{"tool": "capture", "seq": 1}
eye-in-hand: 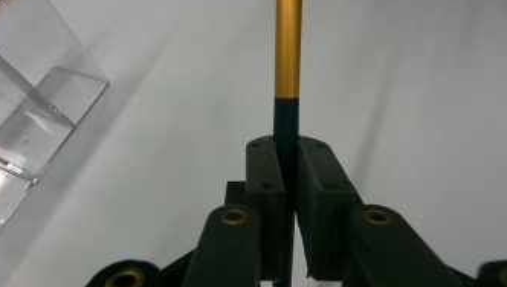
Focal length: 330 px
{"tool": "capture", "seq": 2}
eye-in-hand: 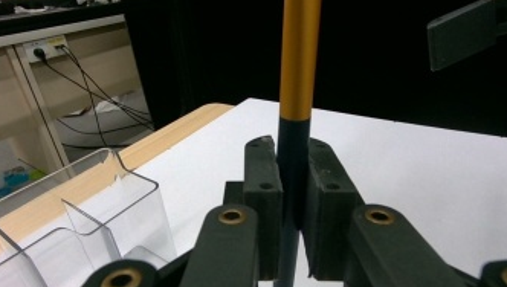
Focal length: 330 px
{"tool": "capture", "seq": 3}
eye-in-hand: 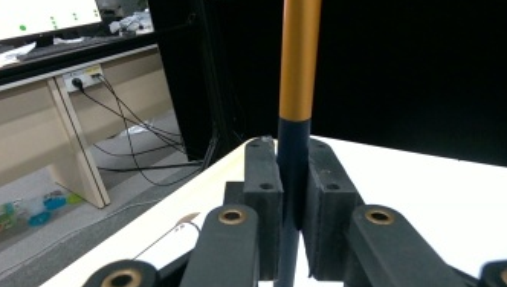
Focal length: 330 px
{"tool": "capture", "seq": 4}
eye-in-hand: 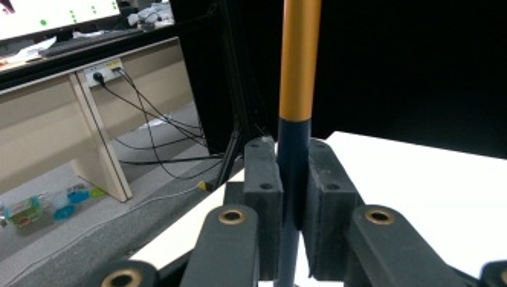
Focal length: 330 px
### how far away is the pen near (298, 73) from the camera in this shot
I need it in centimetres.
Around 8.1cm.

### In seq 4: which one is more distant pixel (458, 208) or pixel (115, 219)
Pixel (115, 219) is farther.

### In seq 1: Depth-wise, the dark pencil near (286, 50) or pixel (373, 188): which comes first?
The dark pencil near (286, 50) is closer to the camera.

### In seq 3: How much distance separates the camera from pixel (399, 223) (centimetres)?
Somewhere near 6.7cm.

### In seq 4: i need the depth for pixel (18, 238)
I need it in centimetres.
It's about 154.6cm away.

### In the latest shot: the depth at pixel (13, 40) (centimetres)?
Roughly 146.3cm from the viewpoint.

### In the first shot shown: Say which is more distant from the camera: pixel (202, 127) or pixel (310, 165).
Farther: pixel (202, 127)

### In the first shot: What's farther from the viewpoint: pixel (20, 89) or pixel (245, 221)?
I think pixel (20, 89).

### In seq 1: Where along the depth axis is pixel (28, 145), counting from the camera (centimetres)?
Roughly 19.5cm from the viewpoint.

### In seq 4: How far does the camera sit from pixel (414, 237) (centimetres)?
I'd estimate 6.3cm.

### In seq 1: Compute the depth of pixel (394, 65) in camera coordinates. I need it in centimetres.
Close to 21.9cm.

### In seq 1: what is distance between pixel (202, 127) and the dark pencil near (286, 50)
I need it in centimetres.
~13.8cm

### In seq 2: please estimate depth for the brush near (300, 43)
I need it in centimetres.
6.7cm from the camera.

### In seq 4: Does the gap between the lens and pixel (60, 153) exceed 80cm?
yes

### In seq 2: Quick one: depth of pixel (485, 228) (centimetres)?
28.4cm from the camera.

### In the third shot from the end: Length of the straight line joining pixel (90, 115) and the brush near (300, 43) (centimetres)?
Close to 246.7cm.

